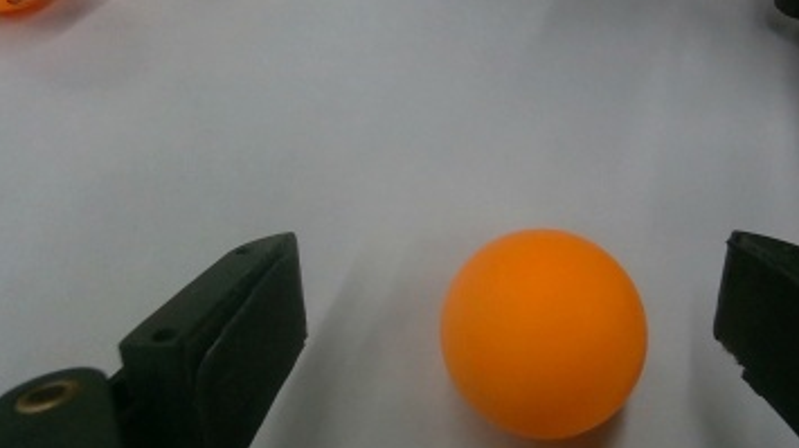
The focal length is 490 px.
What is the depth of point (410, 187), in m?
0.142
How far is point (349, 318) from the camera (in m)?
0.118
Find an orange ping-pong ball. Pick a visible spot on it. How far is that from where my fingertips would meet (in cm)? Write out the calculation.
Where the fingertips would meet: pixel (501, 257), depth ≈ 11.4 cm
Orange ping-pong ball: pixel (543, 332), depth ≈ 8.3 cm
Ahead = object depth - fingertip depth = 8.3 - 11.4 = -3.1 cm
Right of the fingertips ≈ 0.5 cm
Down from the fingertips ≈ 1.1 cm
Distance = √(ahead² + right² + down²) = √((-3.1)² + 0.5² + 1.1²) = 3.3 cm
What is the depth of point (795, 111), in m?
0.185
